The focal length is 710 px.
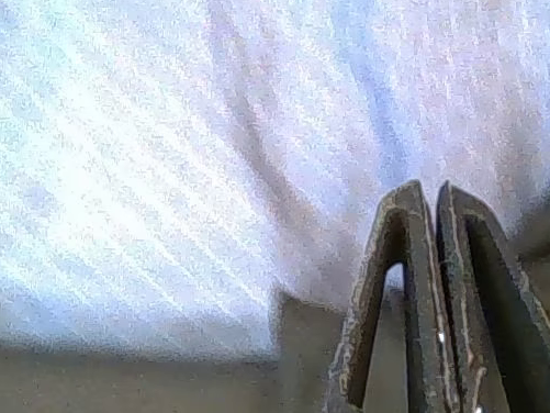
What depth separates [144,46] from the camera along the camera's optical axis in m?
0.20

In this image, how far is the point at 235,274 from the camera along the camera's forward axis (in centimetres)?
18.1

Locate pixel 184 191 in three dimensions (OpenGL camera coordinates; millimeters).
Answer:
(-23, 4, -187)

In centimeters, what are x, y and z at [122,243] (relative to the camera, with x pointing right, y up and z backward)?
(-3.8, -1.0, -18.7)

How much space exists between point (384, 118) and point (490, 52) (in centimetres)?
3.4

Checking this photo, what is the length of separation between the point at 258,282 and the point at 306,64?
0.06 m

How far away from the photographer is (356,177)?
0.598 feet

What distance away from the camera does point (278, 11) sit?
0.631 feet

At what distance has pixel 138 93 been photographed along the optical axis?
19.4cm

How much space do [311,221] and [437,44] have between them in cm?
5.8

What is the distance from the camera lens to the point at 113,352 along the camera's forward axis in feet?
0.59

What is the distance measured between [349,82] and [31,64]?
86 millimetres

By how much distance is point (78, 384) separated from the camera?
17.6cm

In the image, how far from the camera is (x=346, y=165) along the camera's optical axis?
18.3 cm

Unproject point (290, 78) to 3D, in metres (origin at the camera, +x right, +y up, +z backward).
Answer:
(0.005, 0.034, -0.189)

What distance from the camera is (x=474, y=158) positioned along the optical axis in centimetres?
17.9

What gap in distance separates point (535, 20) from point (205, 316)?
4.59 inches
